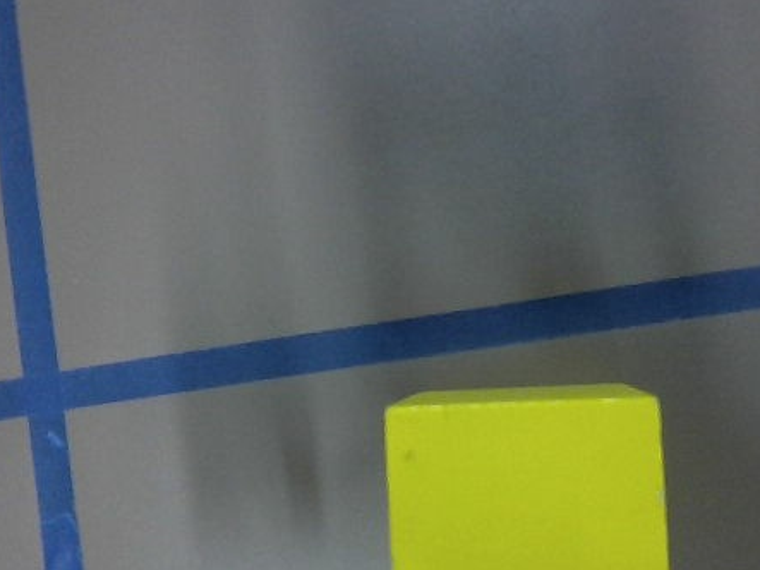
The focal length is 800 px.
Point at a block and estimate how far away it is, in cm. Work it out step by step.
Location: (527, 514)
Endpoints: (392, 546), (666, 534)
Size in pixels = √((666 − 392)² + (546 − 534)²) = 274 px
True size ≈ 5.2 cm
Distance from the camera = focal length × true size / size in pixels = 800 × 5.2 / 274 = 15.2 cm
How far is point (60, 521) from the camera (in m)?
0.21
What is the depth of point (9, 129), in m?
0.21
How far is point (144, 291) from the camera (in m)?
0.21
